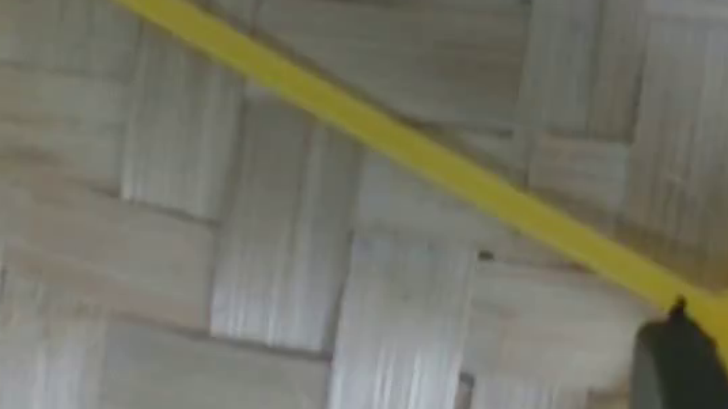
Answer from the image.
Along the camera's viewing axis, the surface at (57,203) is 6.5 inches out.
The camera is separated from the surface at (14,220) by 6.6 inches.
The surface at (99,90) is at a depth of 6.4 inches.
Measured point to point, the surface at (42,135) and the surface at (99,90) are 0.4 inches apart.
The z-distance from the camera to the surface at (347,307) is 6.6 inches.
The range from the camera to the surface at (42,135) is 6.5 inches.
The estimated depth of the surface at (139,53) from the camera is 6.3 inches.
